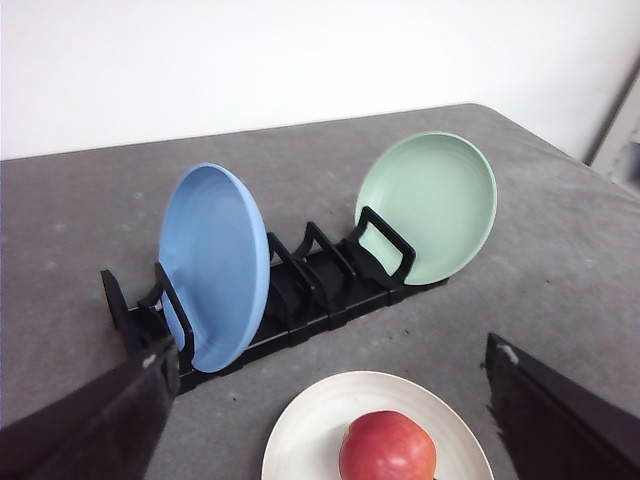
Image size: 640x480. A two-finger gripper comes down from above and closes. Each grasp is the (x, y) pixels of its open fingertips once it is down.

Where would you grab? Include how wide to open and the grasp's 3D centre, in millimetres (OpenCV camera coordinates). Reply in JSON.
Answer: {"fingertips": [[105, 331], [141, 319]], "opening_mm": 34, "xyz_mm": [-211, 87, 461]}

